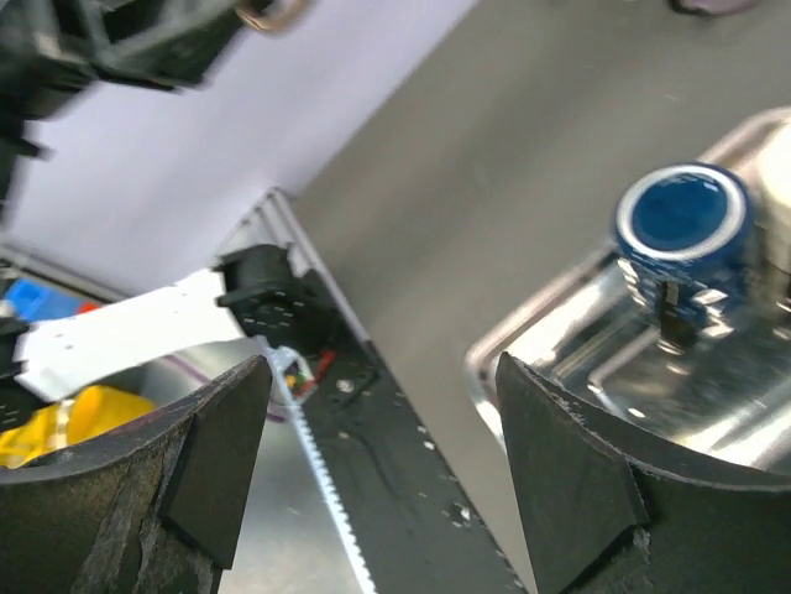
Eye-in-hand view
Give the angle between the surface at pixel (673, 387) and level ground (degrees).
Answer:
1 deg
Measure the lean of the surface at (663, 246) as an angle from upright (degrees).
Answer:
81 deg
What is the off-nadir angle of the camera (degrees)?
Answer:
43 deg
